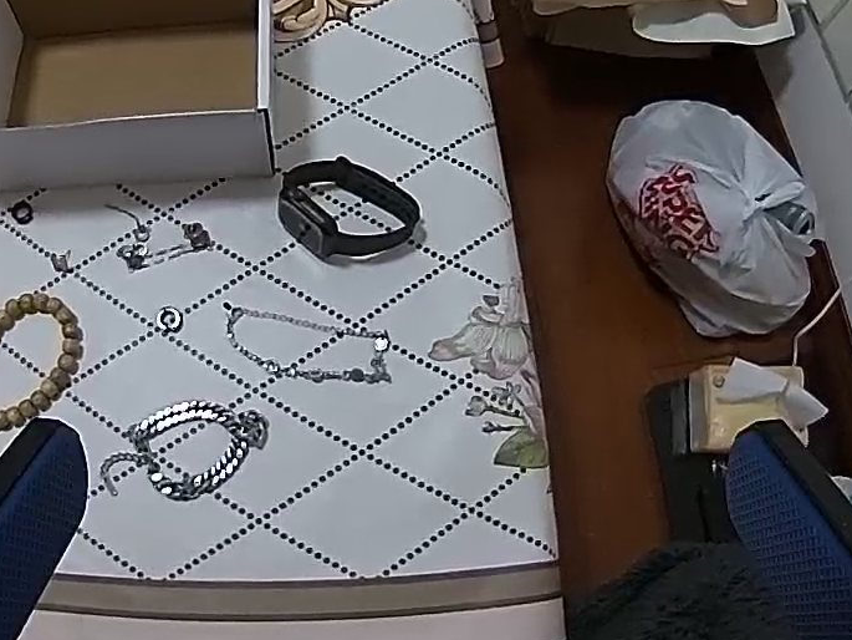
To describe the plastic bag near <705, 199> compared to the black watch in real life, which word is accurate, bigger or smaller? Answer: Bigger.
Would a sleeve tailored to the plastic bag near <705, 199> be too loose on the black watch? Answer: Yes.
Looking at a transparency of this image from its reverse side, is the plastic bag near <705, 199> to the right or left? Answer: Left.
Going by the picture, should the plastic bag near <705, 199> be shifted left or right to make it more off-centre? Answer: Right.
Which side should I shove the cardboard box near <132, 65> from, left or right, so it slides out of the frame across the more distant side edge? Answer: Left.
